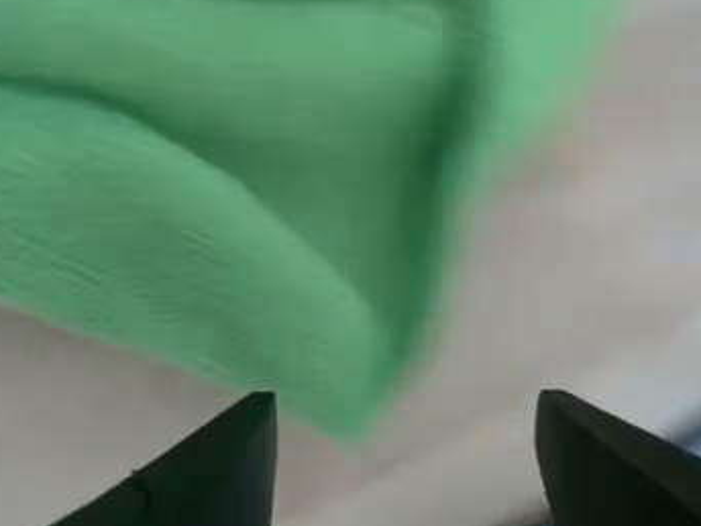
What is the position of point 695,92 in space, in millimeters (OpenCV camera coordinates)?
(95, -46, 184)

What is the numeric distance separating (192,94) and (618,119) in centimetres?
11.2

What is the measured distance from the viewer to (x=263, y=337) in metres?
0.14

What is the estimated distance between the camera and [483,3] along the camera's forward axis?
0.14m

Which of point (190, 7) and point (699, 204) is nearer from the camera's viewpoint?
point (190, 7)

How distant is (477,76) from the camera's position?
14.6cm

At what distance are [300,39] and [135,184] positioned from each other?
0.133 ft

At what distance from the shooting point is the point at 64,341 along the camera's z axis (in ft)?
0.41

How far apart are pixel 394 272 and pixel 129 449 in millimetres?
70

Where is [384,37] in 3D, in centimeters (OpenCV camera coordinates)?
(0.7, -4.4, 13.3)

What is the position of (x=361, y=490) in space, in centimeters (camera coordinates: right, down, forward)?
(0.3, 6.1, 17.4)

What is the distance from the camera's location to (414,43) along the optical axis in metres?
0.14

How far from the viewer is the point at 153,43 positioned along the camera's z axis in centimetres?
11.4

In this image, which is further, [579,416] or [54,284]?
[54,284]

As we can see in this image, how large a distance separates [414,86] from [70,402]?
94mm

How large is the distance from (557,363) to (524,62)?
0.294 feet

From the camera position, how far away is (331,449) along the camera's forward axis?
164mm

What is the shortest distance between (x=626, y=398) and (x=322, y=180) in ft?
0.46

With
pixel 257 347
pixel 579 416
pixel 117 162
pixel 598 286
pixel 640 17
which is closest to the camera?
pixel 579 416

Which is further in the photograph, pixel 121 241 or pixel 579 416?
pixel 121 241

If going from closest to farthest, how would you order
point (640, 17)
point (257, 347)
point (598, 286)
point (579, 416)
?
point (579, 416) → point (257, 347) → point (640, 17) → point (598, 286)

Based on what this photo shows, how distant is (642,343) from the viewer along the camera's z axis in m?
0.21

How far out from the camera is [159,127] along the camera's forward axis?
4.73 inches
